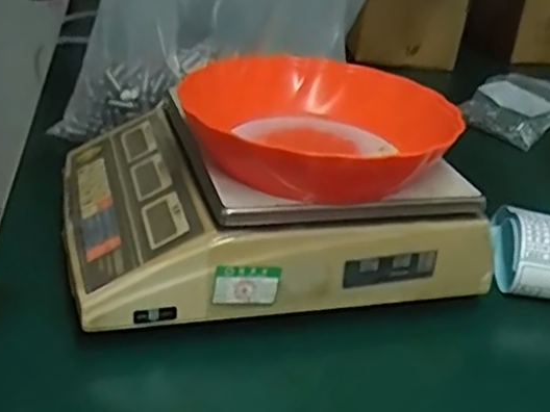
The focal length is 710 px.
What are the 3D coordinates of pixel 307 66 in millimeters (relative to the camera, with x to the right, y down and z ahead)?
(29, -125, 631)

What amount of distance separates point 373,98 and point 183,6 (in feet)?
1.07

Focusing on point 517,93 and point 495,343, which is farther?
point 517,93

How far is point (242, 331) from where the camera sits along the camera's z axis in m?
0.52

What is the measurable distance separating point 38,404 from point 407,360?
28.0cm

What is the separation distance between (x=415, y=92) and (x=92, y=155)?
0.993ft

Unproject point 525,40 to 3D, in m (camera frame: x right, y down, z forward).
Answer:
(0.465, -0.309, 1.320)

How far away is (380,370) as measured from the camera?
0.55 meters

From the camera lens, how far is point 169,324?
0.50 m

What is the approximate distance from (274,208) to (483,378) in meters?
0.24

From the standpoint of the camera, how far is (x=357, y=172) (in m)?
0.49

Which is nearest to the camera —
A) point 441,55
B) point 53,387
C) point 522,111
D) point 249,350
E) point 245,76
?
point 53,387

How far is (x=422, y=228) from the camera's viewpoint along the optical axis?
1.751ft

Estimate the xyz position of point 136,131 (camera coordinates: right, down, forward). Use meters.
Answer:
(-0.132, -0.071, 0.674)

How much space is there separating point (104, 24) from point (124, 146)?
0.482 ft

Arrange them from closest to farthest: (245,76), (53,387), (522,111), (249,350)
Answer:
(53,387) → (249,350) → (245,76) → (522,111)

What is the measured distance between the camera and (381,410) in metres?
0.54

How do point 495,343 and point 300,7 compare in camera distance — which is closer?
point 495,343

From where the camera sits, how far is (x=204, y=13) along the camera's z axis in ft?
2.87

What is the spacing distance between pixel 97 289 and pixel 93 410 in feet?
0.26

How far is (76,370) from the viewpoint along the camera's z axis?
481 millimetres

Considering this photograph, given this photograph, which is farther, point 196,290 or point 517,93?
point 517,93

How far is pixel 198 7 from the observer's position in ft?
2.81
